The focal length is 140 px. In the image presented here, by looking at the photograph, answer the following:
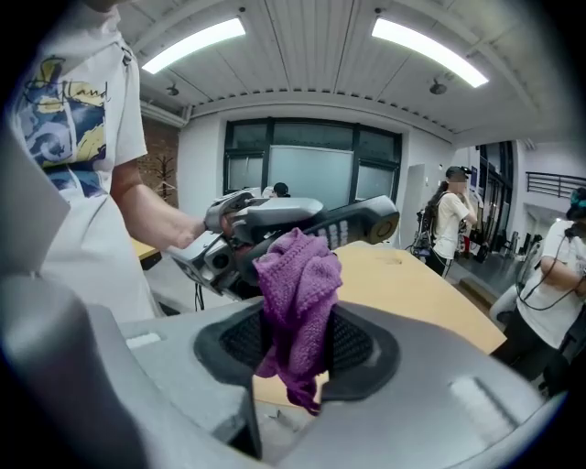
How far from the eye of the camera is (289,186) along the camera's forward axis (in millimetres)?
2426

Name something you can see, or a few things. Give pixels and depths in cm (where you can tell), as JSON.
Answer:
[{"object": "bunched purple knitted cloth", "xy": [298, 280]}, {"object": "dark telephone handset", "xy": [362, 223], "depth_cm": 13.4}]

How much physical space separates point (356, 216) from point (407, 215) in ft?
8.219

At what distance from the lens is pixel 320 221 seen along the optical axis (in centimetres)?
12.4

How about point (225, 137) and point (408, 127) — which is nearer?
point (408, 127)

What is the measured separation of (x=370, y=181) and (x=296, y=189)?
1.375 metres

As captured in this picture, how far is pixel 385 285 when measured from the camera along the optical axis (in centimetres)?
57.0

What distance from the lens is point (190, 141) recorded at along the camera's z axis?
1992 mm

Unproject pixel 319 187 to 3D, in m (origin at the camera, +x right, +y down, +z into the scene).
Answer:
(0.390, -0.819, 2.395)

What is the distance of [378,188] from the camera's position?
2.301 m

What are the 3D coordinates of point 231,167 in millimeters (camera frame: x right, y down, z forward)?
(-1289, -1286, 2405)

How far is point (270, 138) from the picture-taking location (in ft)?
7.309

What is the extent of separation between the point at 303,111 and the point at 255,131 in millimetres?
969

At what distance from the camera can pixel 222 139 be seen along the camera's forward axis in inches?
84.07

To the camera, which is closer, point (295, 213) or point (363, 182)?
point (295, 213)

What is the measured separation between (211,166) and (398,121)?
3.350 meters

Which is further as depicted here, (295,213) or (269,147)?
(269,147)

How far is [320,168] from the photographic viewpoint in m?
2.302
